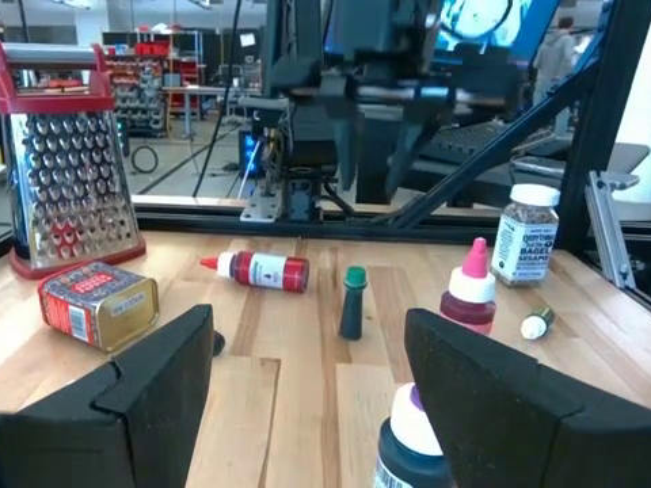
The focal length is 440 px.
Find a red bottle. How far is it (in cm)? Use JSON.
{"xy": [467, 305], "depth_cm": 28.5}
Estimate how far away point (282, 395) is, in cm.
31.9
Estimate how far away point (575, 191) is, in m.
0.557
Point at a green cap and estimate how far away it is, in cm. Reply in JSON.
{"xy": [356, 273], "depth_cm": 36.9}
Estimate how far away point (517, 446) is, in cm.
6.6
